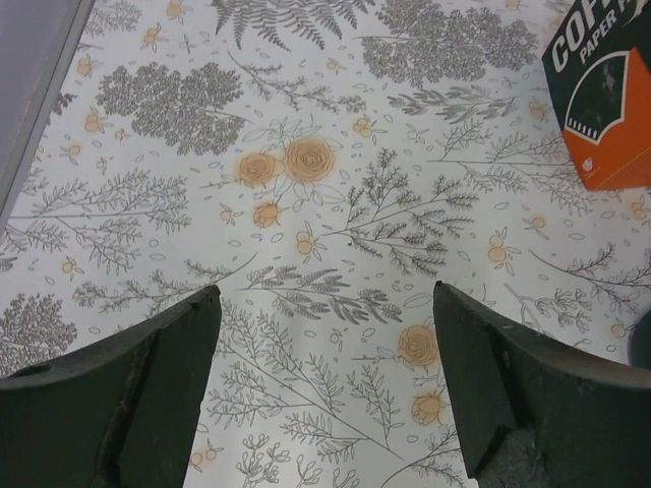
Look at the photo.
Is the surface at (500, 144) less than 40 cm from the camera? (yes/no)
Yes.
What's the depth of the surface at (224, 307) in this frame? [centimetres] Digits only.
27.3
Range to the surface at (327, 374)? [centimetres] Digits only.
26.0
Say which is more distant from the camera: the surface at (122, 233) or the surface at (457, 375).
surface at (122, 233)
So how far away from us is the surface at (223, 314) in this picture? [centimetres] Digits only.
27.2
How far away from the viewer does the surface at (287, 401) sit? [centimetres] Digits only.
25.5
What distance is there between the surface at (457, 375) and the surface at (224, 307)? [centimetres] Digits only.
18.8
In three-dimensional space, how far apart are the surface at (223, 314) and the surface at (327, 374)? [centimetres] Digits only.
8.1
